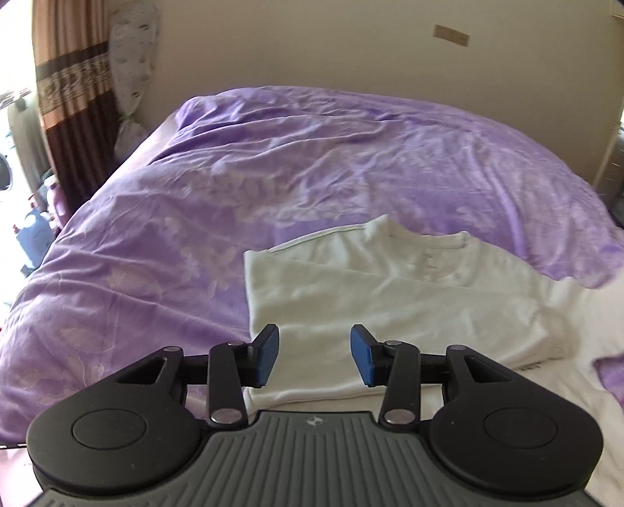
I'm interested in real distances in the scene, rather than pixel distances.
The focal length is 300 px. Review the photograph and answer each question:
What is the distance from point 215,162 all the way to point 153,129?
5.250 feet

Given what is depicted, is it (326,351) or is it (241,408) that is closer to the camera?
(241,408)

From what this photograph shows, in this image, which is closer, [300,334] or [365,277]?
[300,334]

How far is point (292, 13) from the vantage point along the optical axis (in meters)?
1.274

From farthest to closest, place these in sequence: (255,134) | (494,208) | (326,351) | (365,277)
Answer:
(255,134) → (494,208) → (365,277) → (326,351)

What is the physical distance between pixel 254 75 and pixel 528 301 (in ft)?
5.783

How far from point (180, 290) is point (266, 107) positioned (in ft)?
1.968

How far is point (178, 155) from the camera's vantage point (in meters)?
0.526

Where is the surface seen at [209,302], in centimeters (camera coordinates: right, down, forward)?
(-11.6, 5.4, 31.7)

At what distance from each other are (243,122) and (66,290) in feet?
1.874

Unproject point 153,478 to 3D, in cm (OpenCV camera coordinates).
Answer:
(-2.9, 4.1, 3.7)

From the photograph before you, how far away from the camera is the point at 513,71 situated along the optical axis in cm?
140.0

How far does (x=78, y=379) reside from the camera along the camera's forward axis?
0.596 ft

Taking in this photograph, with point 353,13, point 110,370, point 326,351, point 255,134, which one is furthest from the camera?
point 353,13

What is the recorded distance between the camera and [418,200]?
522 mm

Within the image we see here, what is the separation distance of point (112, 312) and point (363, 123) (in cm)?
77.1

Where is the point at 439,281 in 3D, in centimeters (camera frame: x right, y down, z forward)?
(18.1, 3.9, 39.1)

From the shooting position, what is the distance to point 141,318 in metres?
0.265

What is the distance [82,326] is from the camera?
225 millimetres

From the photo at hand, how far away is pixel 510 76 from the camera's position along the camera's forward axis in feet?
4.706

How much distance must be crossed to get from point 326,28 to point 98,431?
1.882 metres

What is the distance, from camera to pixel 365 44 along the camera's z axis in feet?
4.657

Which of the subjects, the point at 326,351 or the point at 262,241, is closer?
the point at 326,351
